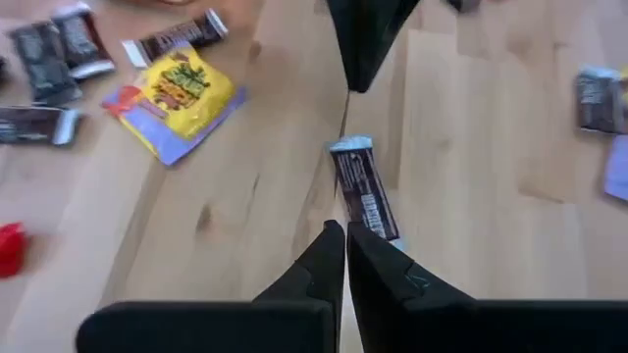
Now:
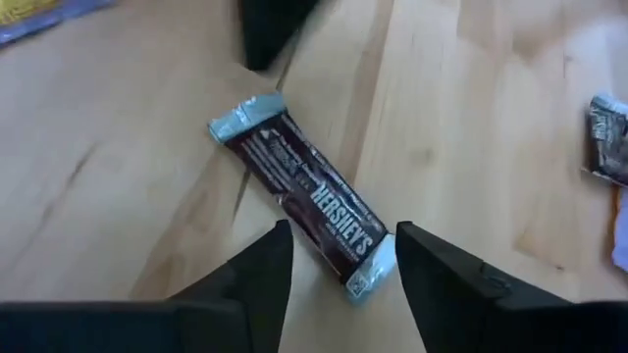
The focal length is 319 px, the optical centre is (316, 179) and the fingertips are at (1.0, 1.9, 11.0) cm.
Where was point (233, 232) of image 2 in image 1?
[335, 208]
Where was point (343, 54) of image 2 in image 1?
[380, 94]
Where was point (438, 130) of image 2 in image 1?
[451, 125]
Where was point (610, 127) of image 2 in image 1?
[598, 91]
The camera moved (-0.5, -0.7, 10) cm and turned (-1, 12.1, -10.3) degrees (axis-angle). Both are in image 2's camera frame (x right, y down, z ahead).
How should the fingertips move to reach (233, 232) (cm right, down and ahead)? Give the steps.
Same point in image 1: (335, 208)
Lens distortion: small, but the point shifts too little to triangulate reliably
Depth ≈ 11.8 cm
Right of the camera = (x - centre x) * depth / focal length = (233 - 316) * 11.8 / 319 = -3.1 cm
Down from the camera = (y - centre y) * depth / focal length = (232 - 179) * 11.8 / 319 = 2.0 cm
From the fingertips = (right, down, depth) - fingertips = (-3.1, 2.0, 11.8) - (1.0, 1.9, 11.0) = (-4.1, 0.1, 0.8) cm
Between the fingers? maybe
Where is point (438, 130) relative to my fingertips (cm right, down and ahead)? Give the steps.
Same point in image 1: (451, 125)
Lens distortion: small
Without the rotation = (451, 125) rotated by (1, -12.1, 10.3) degrees = (385, 141)
Parallax in x = 385 - 438 = -53 px
Pixels from centre = 385 - 316 = 69 px
Depth = (focal length * move right - pixels from centre * move ahead) / parallax = (319 * (-0.5) - 69 * 10) / (-53) = (-159.5 - 690) / (-53) = -849.5 / (-53) = 16.0 cm
Right of the camera = (x - centre x) * depth / focal length = (438 - 316) * 16.0 / 319 = 6.1 cm
Down from the camera = (y - centre y) * depth / focal length = (130 - 179) * 16.0 / 319 = -2.5 cm
From the fingertips = (right, down, depth) - fingertips = (6.1, -2.5, 16.0) - (1.0, 1.9, 11.0) = (5.1, -4.4, 5.0) cm
Between the fingers? no
